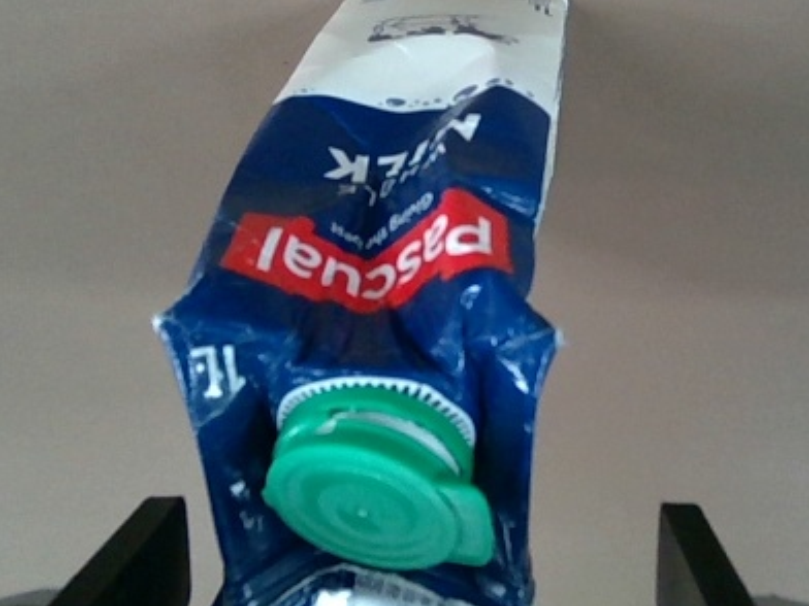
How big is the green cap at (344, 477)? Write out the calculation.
Real span: about 3.0 cm
Edge pixels: (267, 477), (471, 477)
Span in the image = 471 - 267 = 204 px
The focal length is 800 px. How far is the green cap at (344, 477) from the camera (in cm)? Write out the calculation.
Depth = focal length * real span / span in the image = 800 * 3.0 / 204 = 11.8 cm
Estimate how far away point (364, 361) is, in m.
0.117
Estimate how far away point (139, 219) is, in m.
0.327
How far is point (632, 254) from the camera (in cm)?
32.1
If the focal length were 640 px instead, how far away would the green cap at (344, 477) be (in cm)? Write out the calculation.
Depth = focal length * real span / span in the image = 640 * 3.0 / 204 = 9.4 cm
